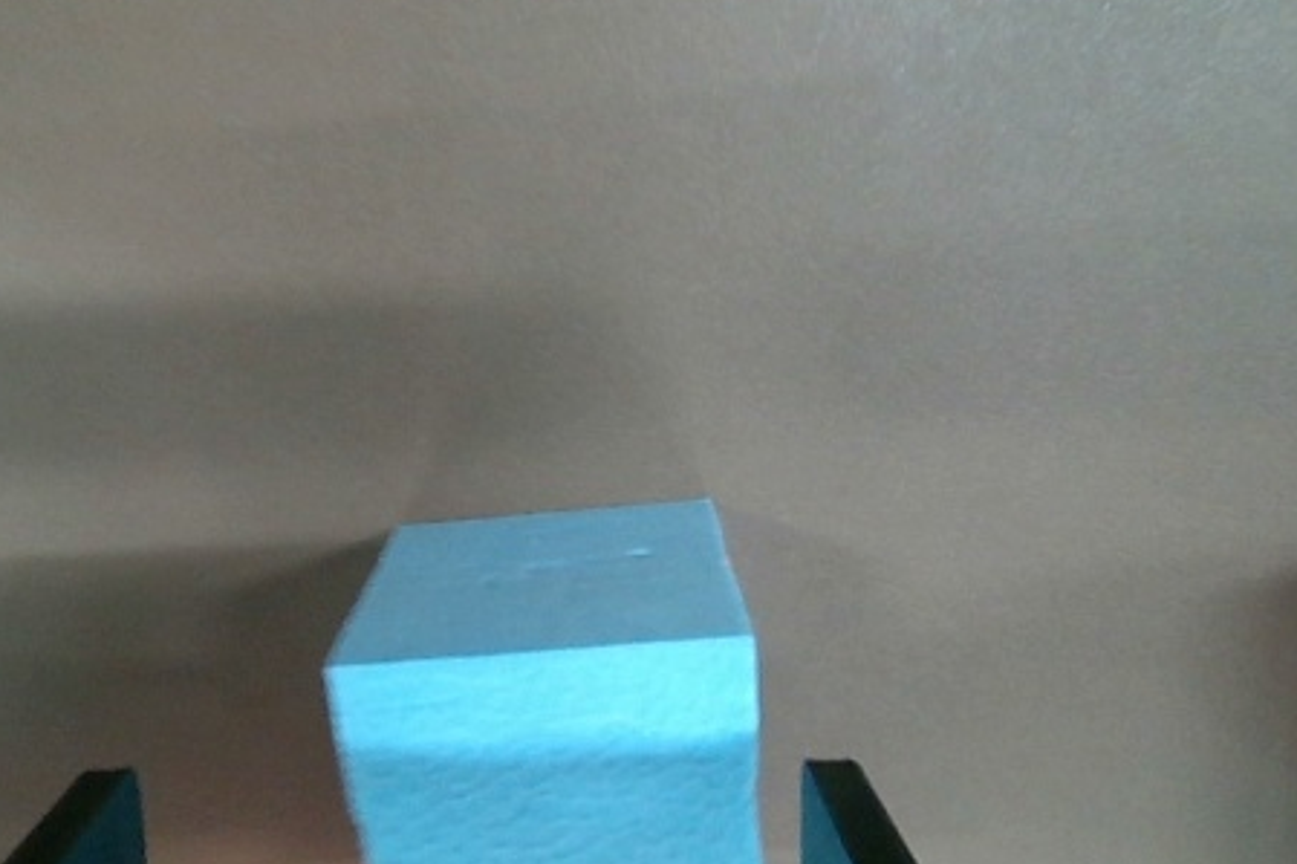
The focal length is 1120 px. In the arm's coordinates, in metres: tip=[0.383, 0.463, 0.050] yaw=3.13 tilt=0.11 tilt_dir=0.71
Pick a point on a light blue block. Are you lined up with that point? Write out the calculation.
Light blue block: at (544, 677)
Where the gripper would land: (473, 784)
Offset right in the image ≈ 0.012 m
Offset up in the image ≈ 0.024 m
Image right, in the arm's axes = (cos(yaw), sin(yaw)) = (cos(3.13), sin(3.13)) = (-1.000, 0.012)
Image up, in the arm's axes = (-sin(yaw), cos(yaw)) = (-0.012, -1.000)
Move = offset right × image right + offset up × image up = 0.012 × (-1.000, 0.012) + 0.024 × (-0.012, -1.000) = (-0.012, -0.024) m
New position = tip + move = (0.383, 0.463) + (-0.012, -0.024) = (0.371, 0.439) m
Length of the move = √((-0.012)² + (-0.024)²) = 0.027 m
Lined up (within 0.02 m)? 0.027 ≥ 0.02, so no
